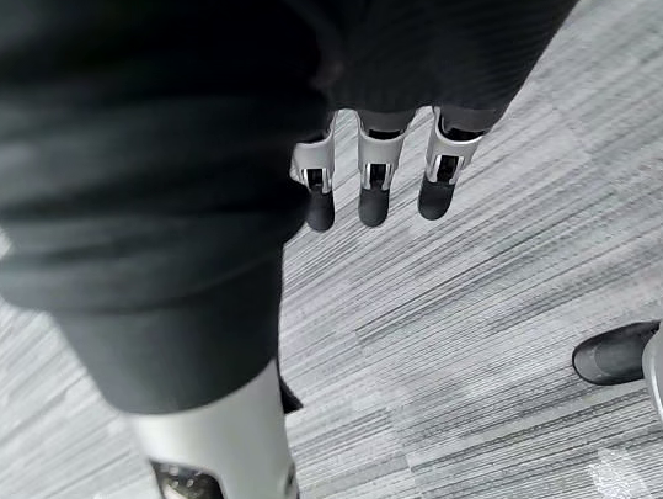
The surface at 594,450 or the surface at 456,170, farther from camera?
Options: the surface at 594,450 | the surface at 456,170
the surface at 594,450
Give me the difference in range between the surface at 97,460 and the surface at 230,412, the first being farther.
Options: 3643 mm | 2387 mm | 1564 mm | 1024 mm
1024 mm
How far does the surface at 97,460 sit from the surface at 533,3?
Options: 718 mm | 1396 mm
1396 mm
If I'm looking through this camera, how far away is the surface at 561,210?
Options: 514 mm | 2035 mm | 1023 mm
514 mm
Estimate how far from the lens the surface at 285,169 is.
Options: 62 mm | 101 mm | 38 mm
62 mm
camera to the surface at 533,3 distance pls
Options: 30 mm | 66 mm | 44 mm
66 mm
